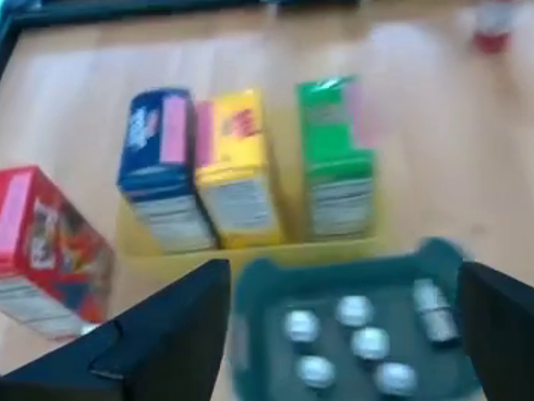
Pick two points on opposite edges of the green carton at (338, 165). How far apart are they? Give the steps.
Real span ~ 10.7 cm
Opposite edges: (332, 76), (343, 237)
Span in the image = sqrt((343 - 332)**2 + (237 - 76)**2) = 161 px
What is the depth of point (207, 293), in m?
0.086
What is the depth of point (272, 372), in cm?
33.7
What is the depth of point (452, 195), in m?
0.406
